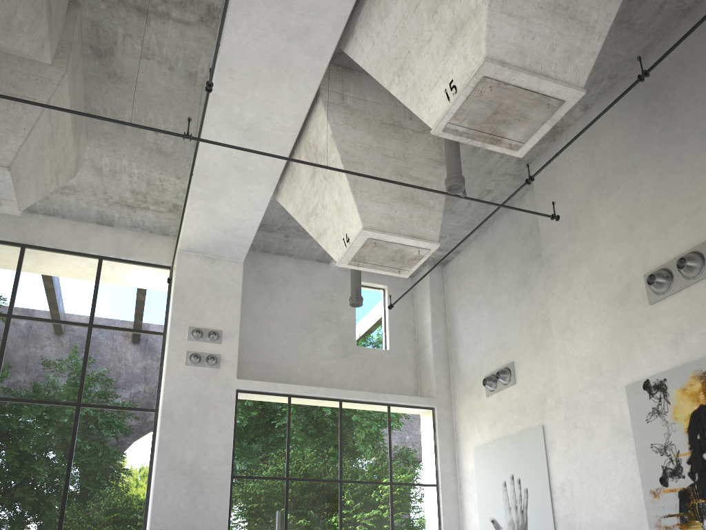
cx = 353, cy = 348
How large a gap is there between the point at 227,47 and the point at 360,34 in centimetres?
175

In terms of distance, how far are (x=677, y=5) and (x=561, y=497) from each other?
24.5 feet

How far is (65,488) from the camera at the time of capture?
37.2 feet

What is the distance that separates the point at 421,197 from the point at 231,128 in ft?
10.3

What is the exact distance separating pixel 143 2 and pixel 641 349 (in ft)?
27.0

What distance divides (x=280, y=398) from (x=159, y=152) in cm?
1816

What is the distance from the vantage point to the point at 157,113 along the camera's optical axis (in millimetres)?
10040

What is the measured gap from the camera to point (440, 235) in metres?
13.8

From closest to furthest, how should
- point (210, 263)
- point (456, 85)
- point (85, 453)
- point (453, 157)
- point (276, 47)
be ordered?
point (456, 85)
point (453, 157)
point (276, 47)
point (210, 263)
point (85, 453)

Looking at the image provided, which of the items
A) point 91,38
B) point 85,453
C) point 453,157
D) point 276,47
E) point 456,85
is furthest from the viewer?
point 85,453

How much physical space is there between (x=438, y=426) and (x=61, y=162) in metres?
9.06

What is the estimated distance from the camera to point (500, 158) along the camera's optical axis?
1121 cm

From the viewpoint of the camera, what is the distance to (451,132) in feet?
21.7

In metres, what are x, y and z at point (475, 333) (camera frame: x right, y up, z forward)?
(2.72, 0.35, 13.45)

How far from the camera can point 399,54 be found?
22.9ft

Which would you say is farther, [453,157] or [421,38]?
[453,157]

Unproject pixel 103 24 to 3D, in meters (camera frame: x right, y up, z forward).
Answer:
(-3.46, 4.50, 8.40)

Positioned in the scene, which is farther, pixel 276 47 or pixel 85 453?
pixel 85 453

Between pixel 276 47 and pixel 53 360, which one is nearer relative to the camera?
pixel 276 47

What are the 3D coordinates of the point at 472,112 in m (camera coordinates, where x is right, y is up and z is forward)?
(1.25, 2.48, 6.33)

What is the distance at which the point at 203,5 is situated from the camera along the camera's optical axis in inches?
320

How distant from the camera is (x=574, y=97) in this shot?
6.16 m

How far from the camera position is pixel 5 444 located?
21667 mm
